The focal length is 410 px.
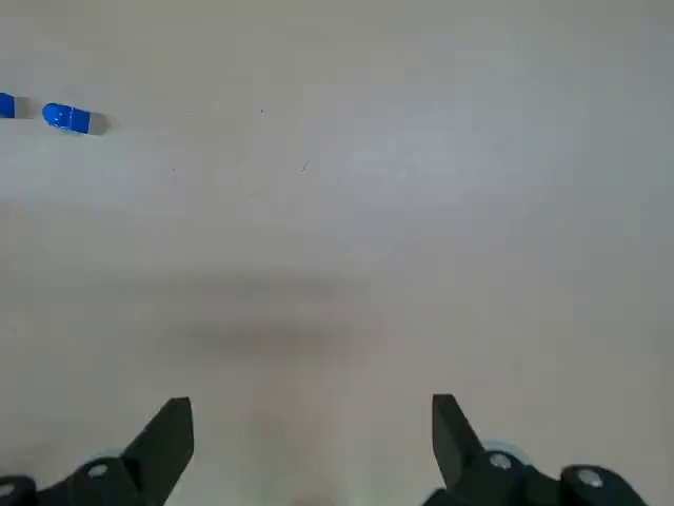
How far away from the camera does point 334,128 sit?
58.1cm

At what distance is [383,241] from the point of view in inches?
23.51

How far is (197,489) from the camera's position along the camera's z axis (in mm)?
653

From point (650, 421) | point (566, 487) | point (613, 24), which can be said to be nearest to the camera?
point (566, 487)

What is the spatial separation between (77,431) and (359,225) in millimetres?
559

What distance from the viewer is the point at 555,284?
23.40 inches

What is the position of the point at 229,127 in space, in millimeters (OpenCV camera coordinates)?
(-158, -184, 587)

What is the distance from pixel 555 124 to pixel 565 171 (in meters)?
0.066

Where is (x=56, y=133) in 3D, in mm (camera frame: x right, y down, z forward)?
(-417, -180, 598)

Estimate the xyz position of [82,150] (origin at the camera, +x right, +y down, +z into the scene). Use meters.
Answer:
(-0.379, -0.155, 0.599)

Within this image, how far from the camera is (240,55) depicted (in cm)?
57.4

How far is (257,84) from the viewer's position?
1.897 ft

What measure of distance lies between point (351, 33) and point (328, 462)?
642mm

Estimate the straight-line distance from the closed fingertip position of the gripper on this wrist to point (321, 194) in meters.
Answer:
0.460

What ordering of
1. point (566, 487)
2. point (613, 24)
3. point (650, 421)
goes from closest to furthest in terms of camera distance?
point (566, 487), point (613, 24), point (650, 421)

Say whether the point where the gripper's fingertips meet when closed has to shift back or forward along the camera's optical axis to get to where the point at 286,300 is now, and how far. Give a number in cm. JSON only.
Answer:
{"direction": "forward", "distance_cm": 45.8}

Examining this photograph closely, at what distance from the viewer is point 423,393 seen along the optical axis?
2.040 ft

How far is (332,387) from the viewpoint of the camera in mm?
627

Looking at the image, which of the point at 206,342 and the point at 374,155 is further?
the point at 206,342

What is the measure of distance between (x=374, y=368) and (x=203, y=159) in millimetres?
401

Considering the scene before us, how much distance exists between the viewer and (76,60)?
1.917 ft

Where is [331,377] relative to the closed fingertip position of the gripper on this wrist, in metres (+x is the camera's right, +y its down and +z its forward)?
(-0.002, 0.134, 0.469)

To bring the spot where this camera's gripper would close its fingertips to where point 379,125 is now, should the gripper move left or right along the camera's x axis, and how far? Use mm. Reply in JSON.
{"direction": "right", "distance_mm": 67}

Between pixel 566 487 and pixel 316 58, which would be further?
pixel 316 58

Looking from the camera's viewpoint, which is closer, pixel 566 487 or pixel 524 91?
pixel 566 487

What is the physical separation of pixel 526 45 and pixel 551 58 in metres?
0.039

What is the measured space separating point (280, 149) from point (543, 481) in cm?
54.9
